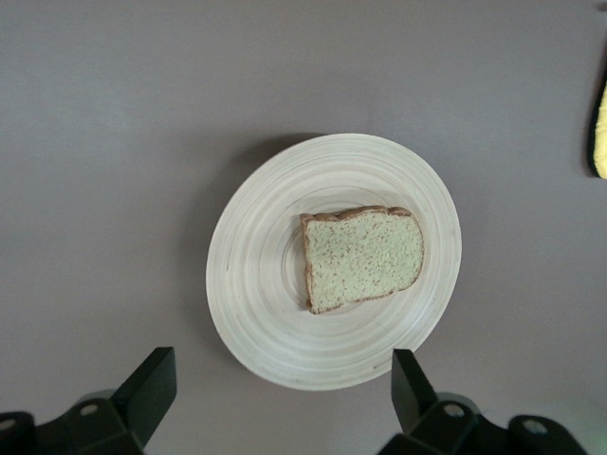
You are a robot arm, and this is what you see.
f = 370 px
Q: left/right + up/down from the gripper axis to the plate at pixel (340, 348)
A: 5.2 centimetres to the right, 10.9 centimetres down
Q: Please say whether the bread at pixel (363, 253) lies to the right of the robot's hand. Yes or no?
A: yes
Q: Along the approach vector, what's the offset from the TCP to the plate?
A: approximately 28.7 centimetres
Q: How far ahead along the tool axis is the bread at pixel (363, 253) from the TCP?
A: approximately 26.5 centimetres
